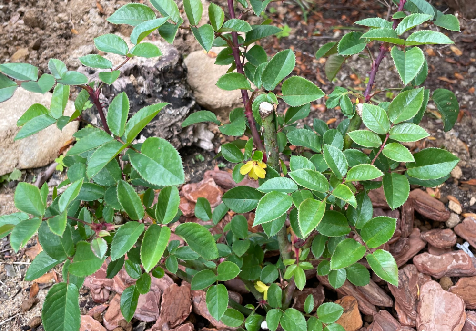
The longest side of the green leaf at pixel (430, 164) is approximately 49 mm.
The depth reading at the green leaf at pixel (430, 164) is 464 mm.
